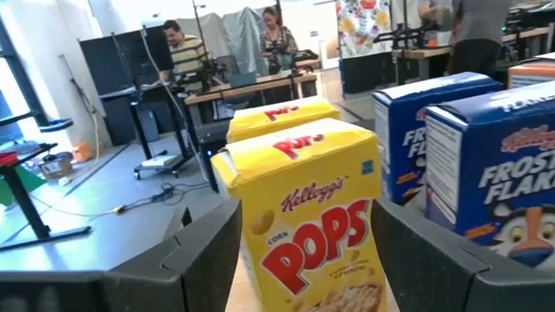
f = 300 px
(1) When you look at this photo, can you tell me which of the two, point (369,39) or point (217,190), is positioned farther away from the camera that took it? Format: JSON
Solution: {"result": "point (369,39)"}
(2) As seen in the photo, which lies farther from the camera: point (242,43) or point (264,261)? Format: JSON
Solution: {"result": "point (242,43)"}
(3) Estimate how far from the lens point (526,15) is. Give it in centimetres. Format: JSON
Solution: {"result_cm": 300}
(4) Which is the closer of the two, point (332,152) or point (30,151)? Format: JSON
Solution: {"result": "point (332,152)"}
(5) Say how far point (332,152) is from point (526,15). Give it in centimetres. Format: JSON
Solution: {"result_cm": 406}
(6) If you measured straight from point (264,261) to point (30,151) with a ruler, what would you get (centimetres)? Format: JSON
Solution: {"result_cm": 277}
